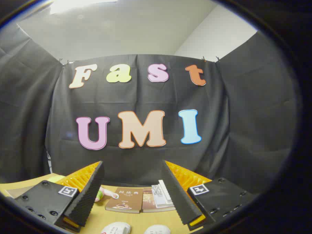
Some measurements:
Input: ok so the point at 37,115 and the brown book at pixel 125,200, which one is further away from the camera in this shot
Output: It would be the point at 37,115.
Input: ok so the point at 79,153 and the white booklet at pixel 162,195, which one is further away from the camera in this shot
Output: It would be the point at 79,153.
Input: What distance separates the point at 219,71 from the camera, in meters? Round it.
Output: Close to 1.12 meters.
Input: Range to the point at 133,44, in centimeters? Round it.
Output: It's roughly 209 centimeters from the lens.
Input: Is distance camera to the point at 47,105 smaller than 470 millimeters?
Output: No.
